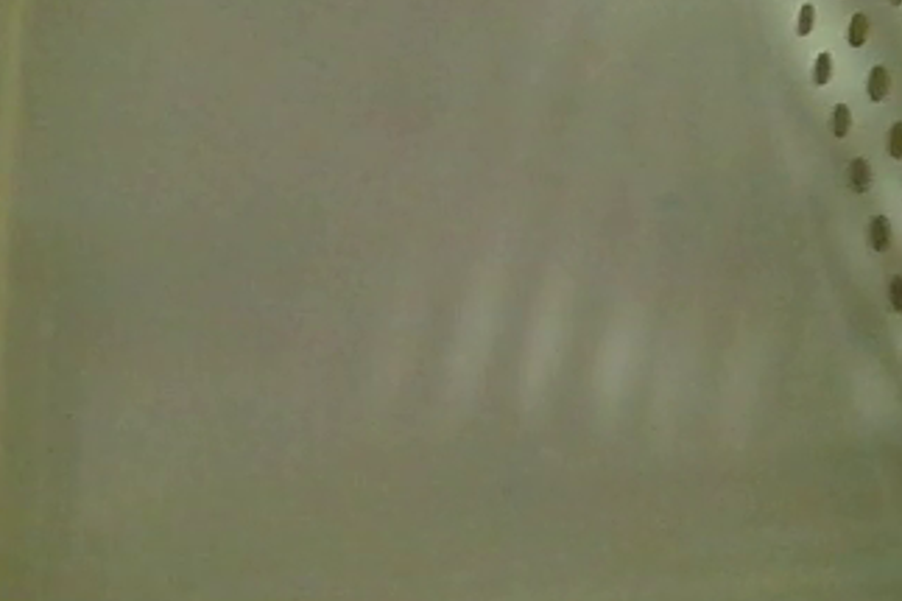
Given the gripper's current pointing direction, how far ahead of the fingertips is the yellow basket at (478, 236)? 151 millimetres
The yellow basket at (478, 236) is on the left or the right of the end effector? Right
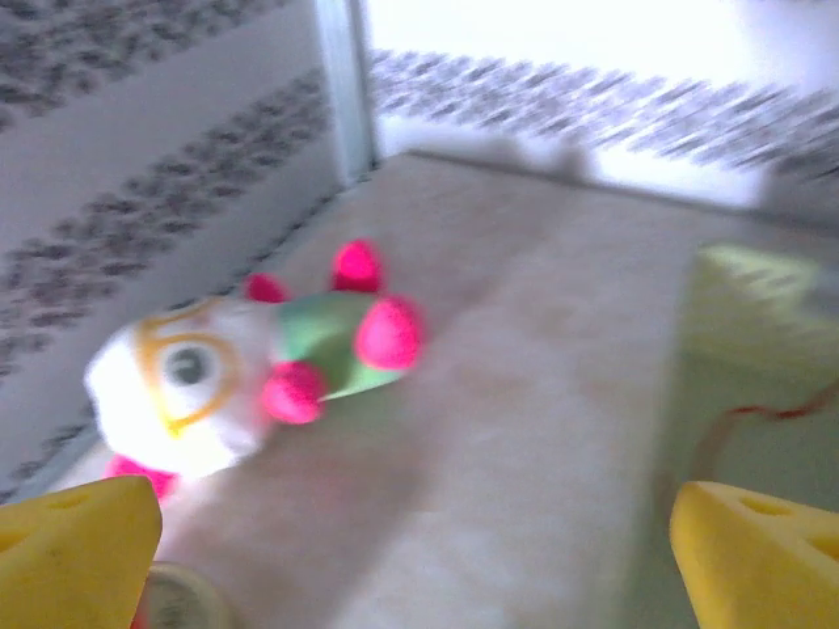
Given the gripper's current pointing direction, how far ahead of the fingertips is the pink-and-green plush toy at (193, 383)? 160 millimetres
The pink-and-green plush toy is on the left or the right of the end effector? Left
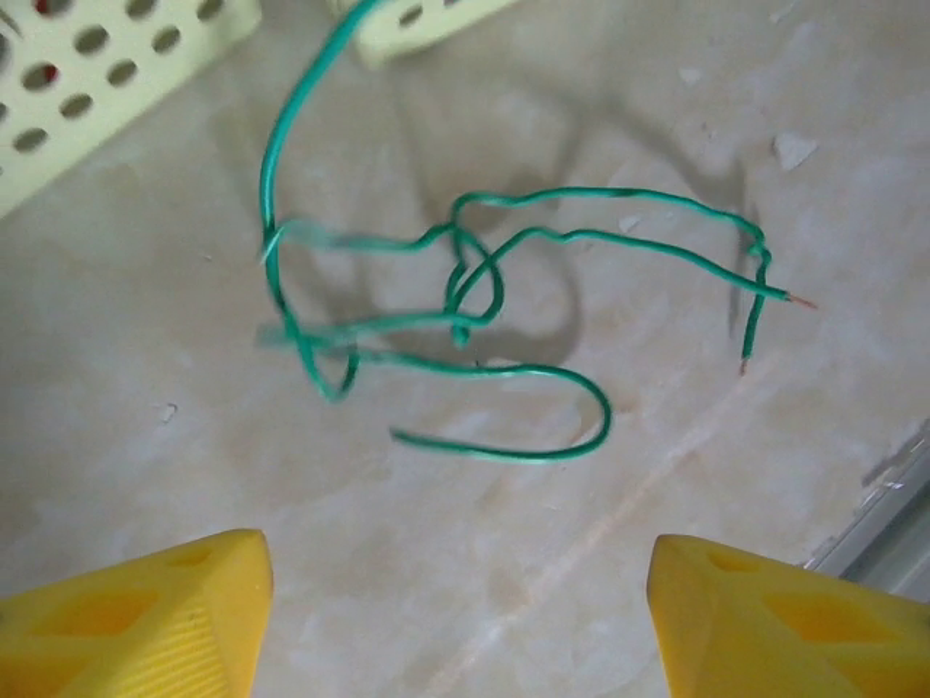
Given the gripper's current pointing direction, how far ahead of the fingertips is the pale yellow basket at (85, 64)? 85 millimetres
The pale yellow basket at (85, 64) is on the left or the right of the end effector? Left
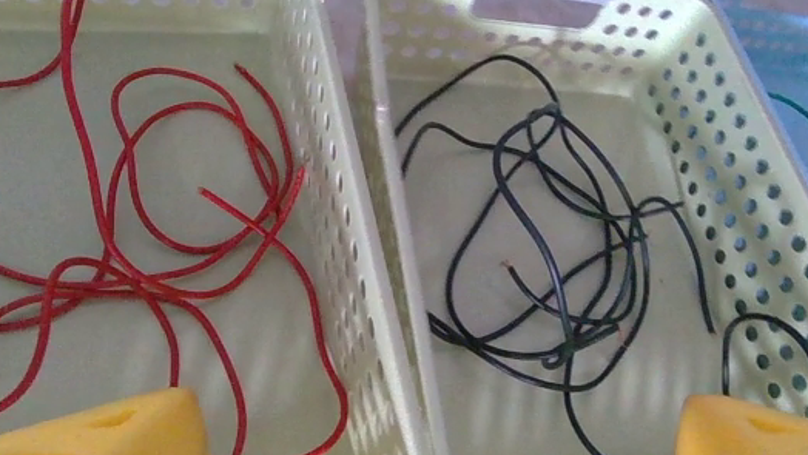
Given the gripper's current pointing direction, how far ahead of the fingertips is the pale yellow basket at (649, 77)? 323 millimetres
The pale yellow basket at (649, 77) is on the left or the right of the end effector? Right
